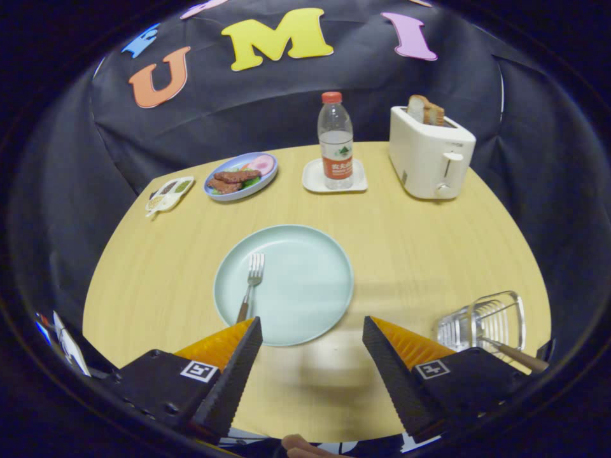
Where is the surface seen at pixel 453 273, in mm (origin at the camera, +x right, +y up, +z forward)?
(234, -81, 256)

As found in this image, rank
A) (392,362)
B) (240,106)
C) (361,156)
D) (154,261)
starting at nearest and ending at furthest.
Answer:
(392,362) < (154,261) < (361,156) < (240,106)

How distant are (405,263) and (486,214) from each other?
27.0 cm

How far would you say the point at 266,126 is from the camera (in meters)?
0.652

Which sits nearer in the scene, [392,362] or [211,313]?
[392,362]

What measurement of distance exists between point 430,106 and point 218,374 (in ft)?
1.645

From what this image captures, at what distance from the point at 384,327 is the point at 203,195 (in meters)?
0.559

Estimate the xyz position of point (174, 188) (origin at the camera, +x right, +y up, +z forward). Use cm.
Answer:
(-42.1, 15.1, 54.9)

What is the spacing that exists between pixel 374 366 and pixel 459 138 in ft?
1.380

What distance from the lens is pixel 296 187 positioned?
470 millimetres

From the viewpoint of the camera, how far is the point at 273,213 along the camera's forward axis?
42.0cm

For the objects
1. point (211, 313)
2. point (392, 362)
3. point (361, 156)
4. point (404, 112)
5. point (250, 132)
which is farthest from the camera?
point (250, 132)

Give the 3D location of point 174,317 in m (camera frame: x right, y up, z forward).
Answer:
(-0.233, -0.175, 0.272)

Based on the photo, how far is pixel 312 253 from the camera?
326mm

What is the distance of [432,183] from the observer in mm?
327

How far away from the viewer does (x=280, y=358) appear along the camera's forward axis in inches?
8.55

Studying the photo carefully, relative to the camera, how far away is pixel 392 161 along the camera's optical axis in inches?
18.07

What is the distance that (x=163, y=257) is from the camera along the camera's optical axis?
378 millimetres

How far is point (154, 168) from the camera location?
2.446 feet

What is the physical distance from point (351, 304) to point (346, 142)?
1.011ft

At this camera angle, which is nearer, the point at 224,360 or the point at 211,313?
the point at 224,360

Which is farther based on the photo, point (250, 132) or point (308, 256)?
point (250, 132)

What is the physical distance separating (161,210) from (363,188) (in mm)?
554
